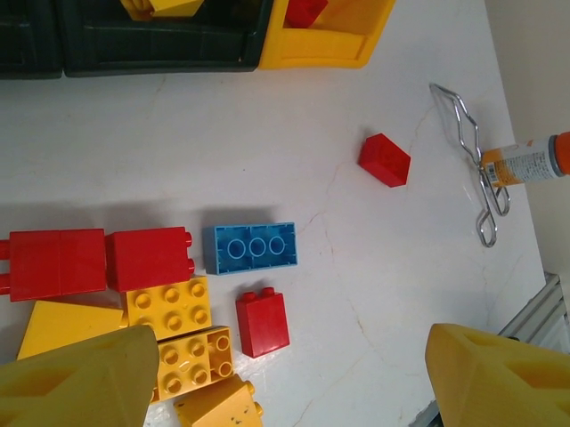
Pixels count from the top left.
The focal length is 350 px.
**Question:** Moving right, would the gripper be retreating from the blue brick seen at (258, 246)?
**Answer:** yes

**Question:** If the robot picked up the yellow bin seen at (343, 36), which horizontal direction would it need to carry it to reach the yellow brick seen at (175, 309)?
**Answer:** left

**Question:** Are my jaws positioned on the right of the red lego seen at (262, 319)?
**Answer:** yes

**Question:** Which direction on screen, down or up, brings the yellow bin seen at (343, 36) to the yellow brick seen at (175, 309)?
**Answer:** down

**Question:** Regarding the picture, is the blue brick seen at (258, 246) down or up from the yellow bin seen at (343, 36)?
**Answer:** down

